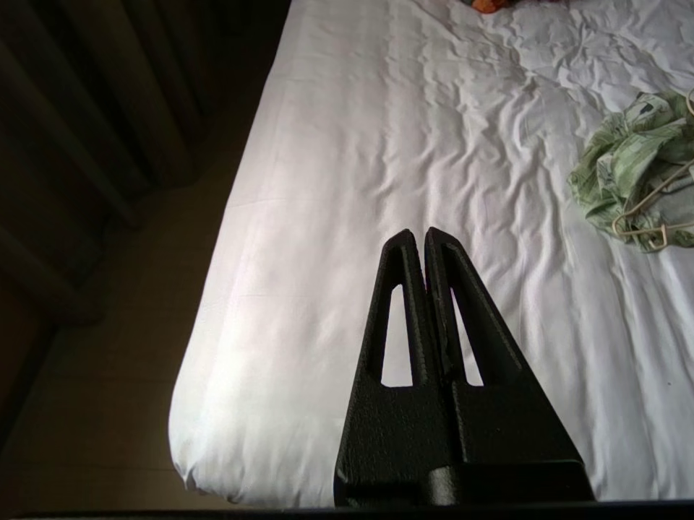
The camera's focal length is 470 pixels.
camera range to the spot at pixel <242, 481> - 498 mm
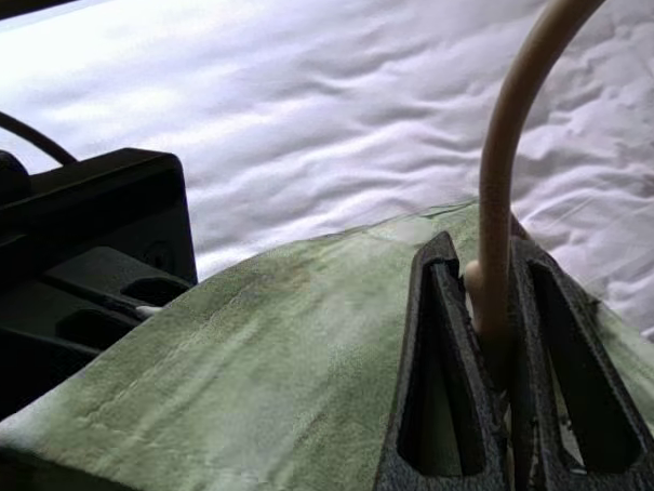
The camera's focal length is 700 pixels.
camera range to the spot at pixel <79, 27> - 728 mm
